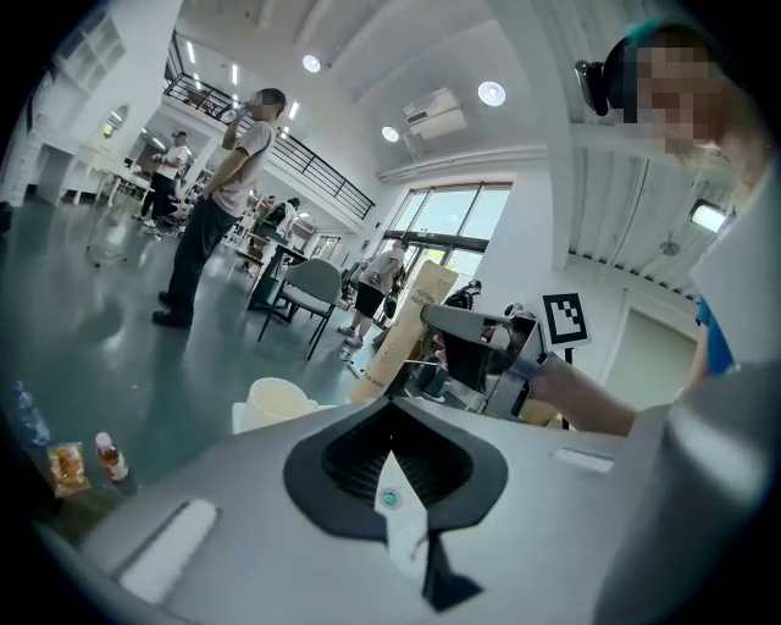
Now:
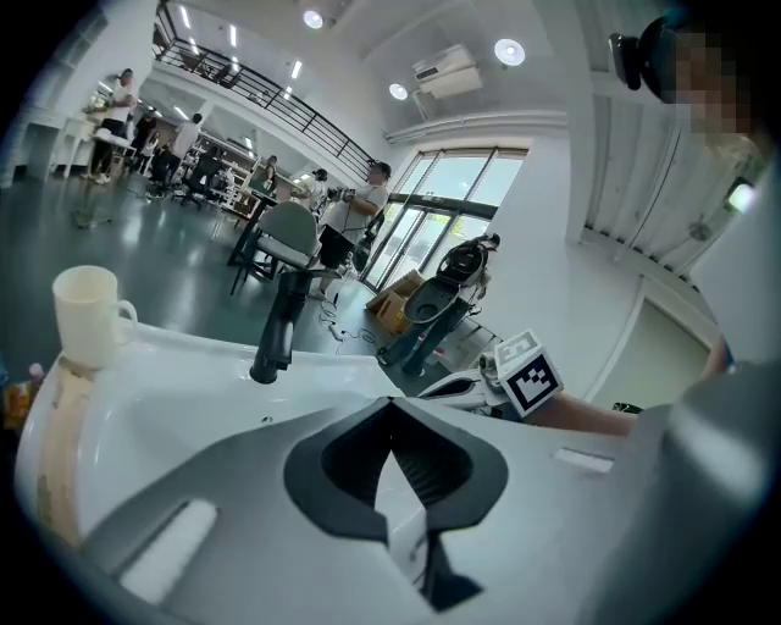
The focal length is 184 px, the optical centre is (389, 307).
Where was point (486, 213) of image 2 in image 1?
[478, 246]
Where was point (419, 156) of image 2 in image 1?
[411, 194]
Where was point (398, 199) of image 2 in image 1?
[393, 236]
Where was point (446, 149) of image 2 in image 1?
[436, 186]
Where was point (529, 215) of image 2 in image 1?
[517, 246]
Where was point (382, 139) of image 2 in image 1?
[376, 179]
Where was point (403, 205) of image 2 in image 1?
[399, 242]
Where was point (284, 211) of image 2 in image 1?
[315, 267]
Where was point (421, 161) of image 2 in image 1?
[413, 198]
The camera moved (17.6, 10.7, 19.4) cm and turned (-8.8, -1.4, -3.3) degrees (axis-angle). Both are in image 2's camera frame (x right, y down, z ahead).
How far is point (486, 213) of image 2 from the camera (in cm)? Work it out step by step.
Match in image 1: (478, 246)
Lens distortion: too large to triangulate
Depth by eye ~ 303.5 cm
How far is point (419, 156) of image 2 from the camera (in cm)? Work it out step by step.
Match in image 1: (411, 194)
Lens distortion: too large to triangulate
Depth by eye ~ 475.3 cm
